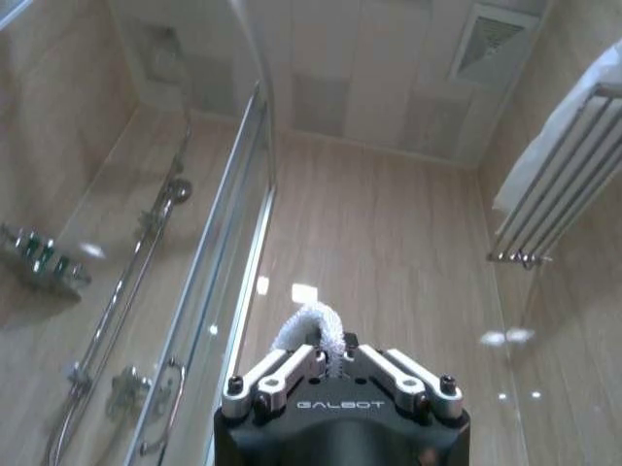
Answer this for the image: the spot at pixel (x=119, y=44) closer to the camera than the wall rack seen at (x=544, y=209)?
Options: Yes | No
No
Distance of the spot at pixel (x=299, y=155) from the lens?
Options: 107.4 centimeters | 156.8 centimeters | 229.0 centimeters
156.8 centimeters
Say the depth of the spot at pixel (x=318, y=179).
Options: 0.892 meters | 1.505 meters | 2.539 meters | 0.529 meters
1.505 meters
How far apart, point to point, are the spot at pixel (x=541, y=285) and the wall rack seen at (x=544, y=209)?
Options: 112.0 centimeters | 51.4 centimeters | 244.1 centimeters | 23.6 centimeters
23.6 centimeters
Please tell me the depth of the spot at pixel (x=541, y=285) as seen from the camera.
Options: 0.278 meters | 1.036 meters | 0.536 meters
1.036 meters
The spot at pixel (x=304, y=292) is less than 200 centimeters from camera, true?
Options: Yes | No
Yes
